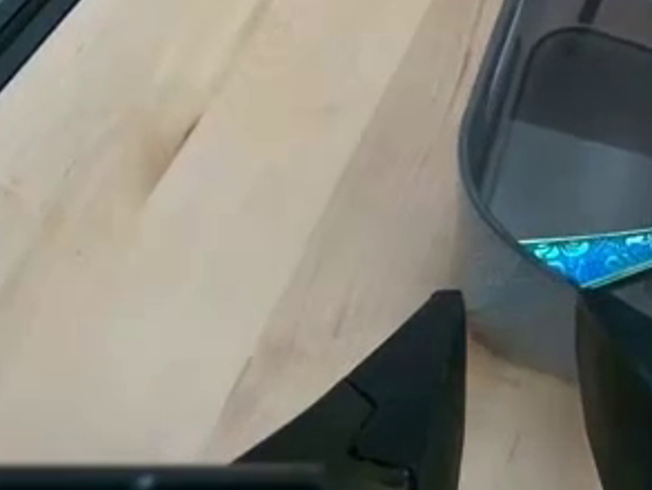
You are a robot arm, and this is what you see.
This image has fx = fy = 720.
Which is at a greater distance from the camera, the spot at (550, 459) or the spot at (646, 341)? Answer in JSON. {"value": "spot at (550, 459)"}
From this vantage point, how far off is the spot at (579, 125)? (Unit: cm) Answer in JSON. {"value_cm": 22.1}
How far from the camera would you say the spot at (599, 252) is? (Unit: cm) Answer in JSON. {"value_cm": 19.2}
Depth of the spot at (248, 134) from the viewer? (Unit: cm) Answer in JSON. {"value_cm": 22.2}
What's the z-distance of the spot at (216, 143) from the camera? (Unit: cm) Answer in JSON. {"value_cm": 22.1}
